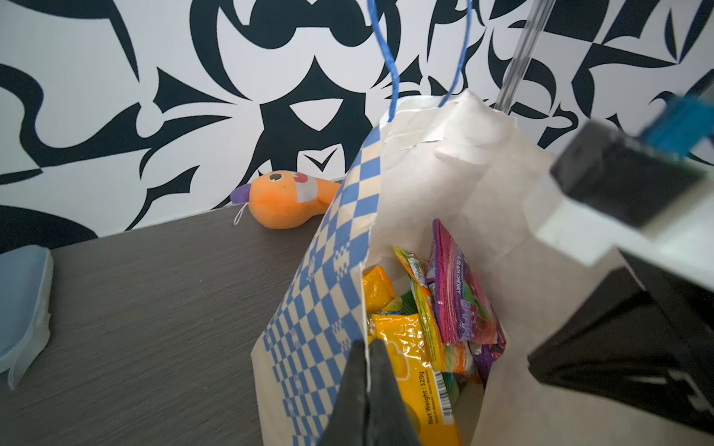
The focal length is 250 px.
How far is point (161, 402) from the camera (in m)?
0.284
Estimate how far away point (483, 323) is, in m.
0.259
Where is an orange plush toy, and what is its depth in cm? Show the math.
Position in the image: (286, 197)
Endpoints: (274, 228), (290, 171)
Span in the image = sqrt((290 - 274)^2 + (228 - 171)^2) = 59 px
Actual span ≈ 9.9 cm
Distance = focal length * actual span / span in the image = 250 * 9.9 / 59 = 41.9 cm
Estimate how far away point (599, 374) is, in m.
0.137
